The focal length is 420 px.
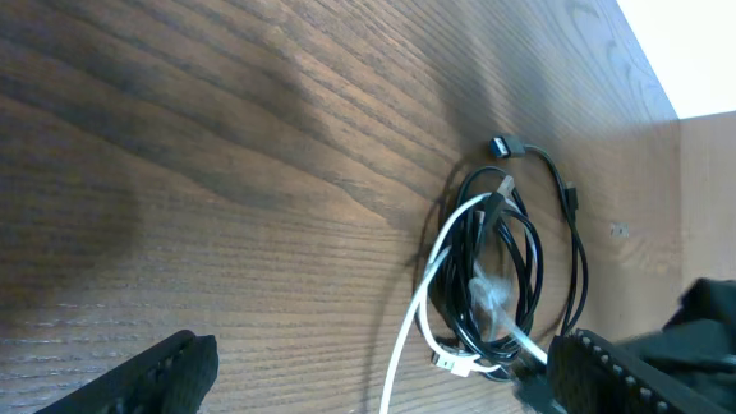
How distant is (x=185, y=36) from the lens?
13.6 cm

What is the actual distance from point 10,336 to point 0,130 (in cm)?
5.0

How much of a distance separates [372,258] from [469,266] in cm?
5.9

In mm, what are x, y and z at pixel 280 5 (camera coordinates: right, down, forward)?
(-34, -78, 162)

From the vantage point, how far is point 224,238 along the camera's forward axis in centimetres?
14.4

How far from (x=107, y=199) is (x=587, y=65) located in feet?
1.551

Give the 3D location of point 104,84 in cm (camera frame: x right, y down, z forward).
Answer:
(-7.5, -3.5, 12.0)

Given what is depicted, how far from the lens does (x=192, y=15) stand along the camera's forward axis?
138 mm

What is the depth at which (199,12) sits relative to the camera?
0.460 feet

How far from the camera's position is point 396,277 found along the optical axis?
0.206 meters

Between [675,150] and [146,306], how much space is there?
1041 millimetres

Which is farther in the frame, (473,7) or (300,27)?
(473,7)

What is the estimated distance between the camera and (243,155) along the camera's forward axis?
150mm

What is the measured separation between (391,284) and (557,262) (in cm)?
22.2

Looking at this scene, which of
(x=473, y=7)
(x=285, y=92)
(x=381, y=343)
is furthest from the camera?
(x=473, y=7)

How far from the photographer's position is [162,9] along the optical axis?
13.2 centimetres

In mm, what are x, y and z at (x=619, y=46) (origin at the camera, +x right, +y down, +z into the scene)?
(342, -218, 545)

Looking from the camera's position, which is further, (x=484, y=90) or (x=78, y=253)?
(x=484, y=90)

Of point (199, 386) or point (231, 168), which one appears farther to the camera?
point (231, 168)

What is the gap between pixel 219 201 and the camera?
143mm

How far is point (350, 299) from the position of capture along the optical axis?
0.184 m

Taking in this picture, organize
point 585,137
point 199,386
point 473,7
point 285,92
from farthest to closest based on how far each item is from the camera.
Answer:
point 585,137, point 473,7, point 285,92, point 199,386

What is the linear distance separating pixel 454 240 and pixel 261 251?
109mm
